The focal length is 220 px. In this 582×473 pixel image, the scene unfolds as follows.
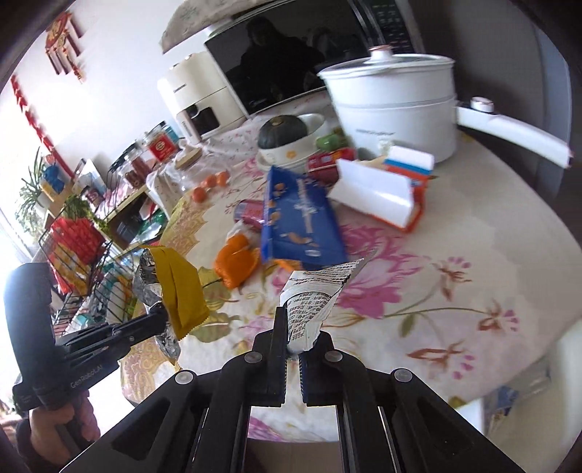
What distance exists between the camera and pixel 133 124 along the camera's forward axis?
72.0 centimetres

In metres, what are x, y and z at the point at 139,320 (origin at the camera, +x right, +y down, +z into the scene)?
(-0.137, 0.057, 0.160)

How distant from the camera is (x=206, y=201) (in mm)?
528

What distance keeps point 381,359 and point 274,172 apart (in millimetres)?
272

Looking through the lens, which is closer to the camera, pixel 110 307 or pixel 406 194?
pixel 406 194

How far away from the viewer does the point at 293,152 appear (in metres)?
0.369

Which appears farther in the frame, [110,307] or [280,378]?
[110,307]

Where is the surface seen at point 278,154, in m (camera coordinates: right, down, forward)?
(-0.026, -0.185, 0.377)

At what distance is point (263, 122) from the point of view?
1.645 feet

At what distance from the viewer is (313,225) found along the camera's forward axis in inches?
10.13

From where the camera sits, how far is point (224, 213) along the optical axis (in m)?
0.446

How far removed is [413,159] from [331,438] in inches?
12.58

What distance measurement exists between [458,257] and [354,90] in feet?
0.823

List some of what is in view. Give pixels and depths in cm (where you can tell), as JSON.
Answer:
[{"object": "white printed wrapper", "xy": [313, 295]}, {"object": "blue snack bag", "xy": [302, 218], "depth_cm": 25.8}]

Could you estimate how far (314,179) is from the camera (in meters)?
0.339

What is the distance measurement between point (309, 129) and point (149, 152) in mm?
617

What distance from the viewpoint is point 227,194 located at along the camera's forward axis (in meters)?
0.500

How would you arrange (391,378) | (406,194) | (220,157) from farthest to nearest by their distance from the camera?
(220,157) → (406,194) → (391,378)
